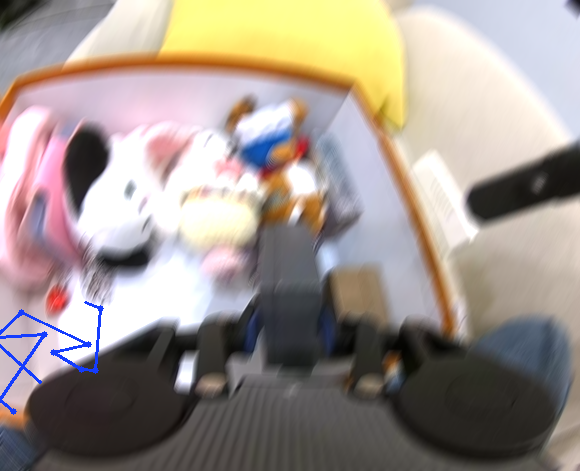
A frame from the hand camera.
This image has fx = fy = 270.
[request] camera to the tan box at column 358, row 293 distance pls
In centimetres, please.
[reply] The range from the camera to the tan box at column 358, row 293 is 19.1 centimetres.
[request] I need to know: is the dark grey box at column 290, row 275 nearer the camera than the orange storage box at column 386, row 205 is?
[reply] yes
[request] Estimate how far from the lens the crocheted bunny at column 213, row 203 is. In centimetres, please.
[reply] The scene depth at the crocheted bunny at column 213, row 203 is 16.6 centimetres.
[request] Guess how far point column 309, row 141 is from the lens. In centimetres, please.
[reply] The estimated depth of point column 309, row 141 from the camera is 23.8 centimetres.
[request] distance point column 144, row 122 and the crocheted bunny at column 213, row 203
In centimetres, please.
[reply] The estimated distance from the crocheted bunny at column 213, row 203 to point column 144, row 122 is 10.8 centimetres.
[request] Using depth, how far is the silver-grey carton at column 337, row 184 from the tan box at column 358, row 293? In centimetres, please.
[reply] Straight-line distance, the silver-grey carton at column 337, row 184 to the tan box at column 358, row 293: 9.2 centimetres.
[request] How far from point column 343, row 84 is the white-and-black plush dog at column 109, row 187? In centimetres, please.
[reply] The white-and-black plush dog at column 109, row 187 and point column 343, row 84 are 19.7 centimetres apart.
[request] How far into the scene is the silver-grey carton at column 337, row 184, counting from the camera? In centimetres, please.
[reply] The range from the camera to the silver-grey carton at column 337, row 184 is 22.2 centimetres.
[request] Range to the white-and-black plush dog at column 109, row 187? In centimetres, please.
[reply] The z-distance from the camera to the white-and-black plush dog at column 109, row 187 is 13.2 centimetres.
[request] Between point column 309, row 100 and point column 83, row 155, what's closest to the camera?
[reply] The nearer to the camera, of point column 309, row 100 and point column 83, row 155, is point column 83, row 155.
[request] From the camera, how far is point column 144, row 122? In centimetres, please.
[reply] Seen from the camera, point column 144, row 122 lies at a depth of 18.6 centimetres.
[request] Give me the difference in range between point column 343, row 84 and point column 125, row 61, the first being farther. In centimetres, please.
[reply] From the viewpoint, point column 343, row 84 is farther than point column 125, row 61 by approximately 7.0 centimetres.
